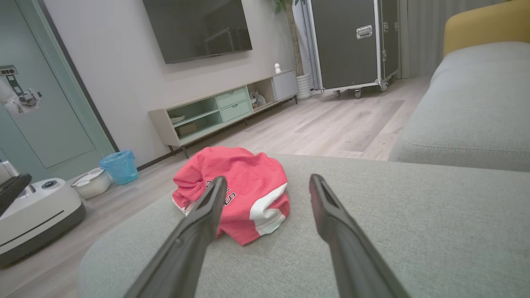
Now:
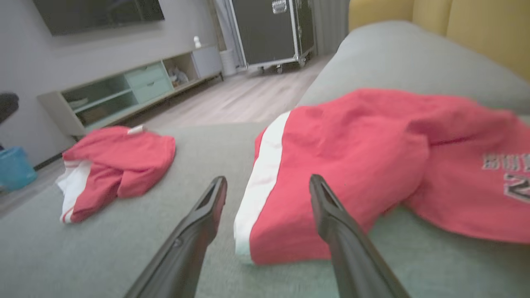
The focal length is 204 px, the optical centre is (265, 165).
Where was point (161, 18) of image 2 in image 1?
[249, 48]
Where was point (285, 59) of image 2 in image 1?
[366, 84]
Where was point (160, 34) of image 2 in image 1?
[247, 62]
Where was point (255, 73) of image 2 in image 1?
[330, 96]
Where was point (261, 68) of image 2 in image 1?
[338, 91]
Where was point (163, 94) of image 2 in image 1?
[244, 114]
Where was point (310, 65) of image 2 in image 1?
[393, 90]
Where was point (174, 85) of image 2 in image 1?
[254, 107]
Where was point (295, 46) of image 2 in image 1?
[378, 71]
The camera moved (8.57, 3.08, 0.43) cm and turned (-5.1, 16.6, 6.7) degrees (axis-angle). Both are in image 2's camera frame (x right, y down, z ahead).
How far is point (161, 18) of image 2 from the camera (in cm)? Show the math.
In image 1: (249, 48)
Lens distortion: small
With the camera's turn undone = (249, 48) rotated by (5.1, -16.6, -6.7) degrees = (166, 18)
Parallax in x = 166 - 161 = 5 px, too small to triangulate
Depth ≈ 230.8 cm
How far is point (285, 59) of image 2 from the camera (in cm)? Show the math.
In image 1: (366, 84)
Lens distortion: small
With the camera's turn undone = (366, 84) rotated by (5.1, -16.6, -6.7) degrees = (292, 63)
Parallax in x = 292 - 285 = 7 px, too small to triangulate
Depth ≈ 243.0 cm
